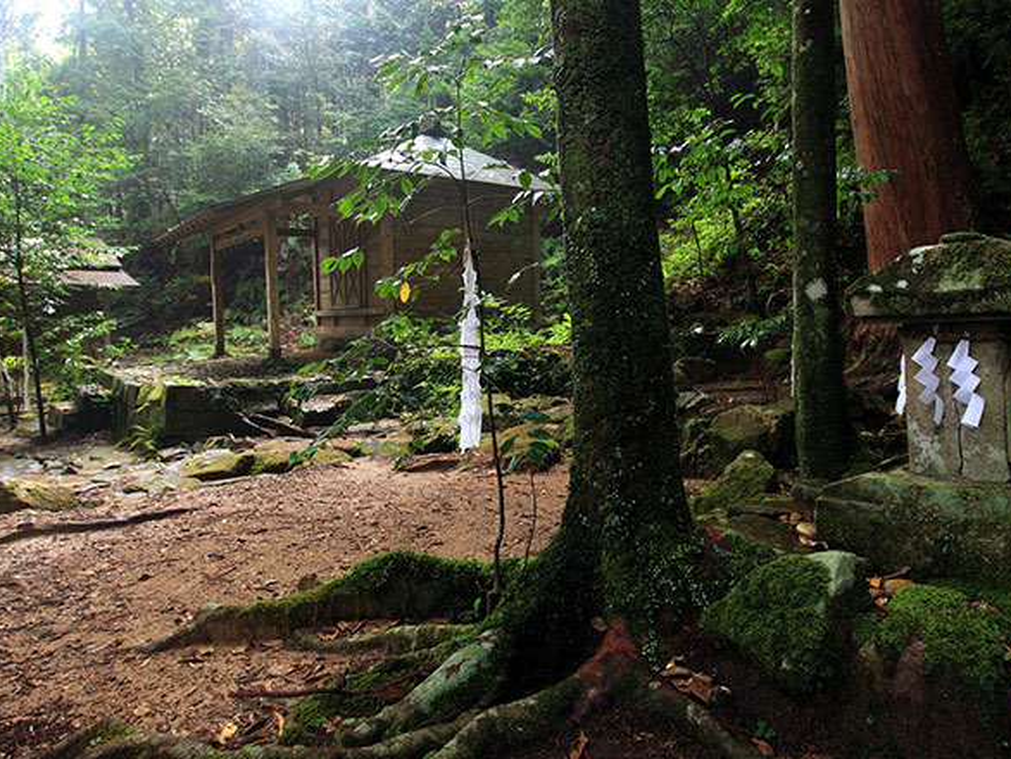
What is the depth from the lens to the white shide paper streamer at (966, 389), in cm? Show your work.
Edges: (962, 339), (975, 428)
Actual size across the line of sight ≈ 35.3 cm
Size in pixels = √((975 − 962)² + (428 − 339)²) = 90 px
Focal length ≈ 650 px
Distance from the camera = focal length × actual size ÷ size in pixels = 650 × 35.3 ÷ 90 = 254.9 cm
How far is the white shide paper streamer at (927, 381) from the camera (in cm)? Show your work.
Edges: (927, 339), (937, 424)
Actual size across the line of sight ≈ 35.1 cm
Size in pixels = √((937 − 927)² + (424 − 339)²) = 86 px
Distance from the camera = focal length × actual size ÷ size in pixels = 650 × 35.1 ÷ 86 = 265.3 cm
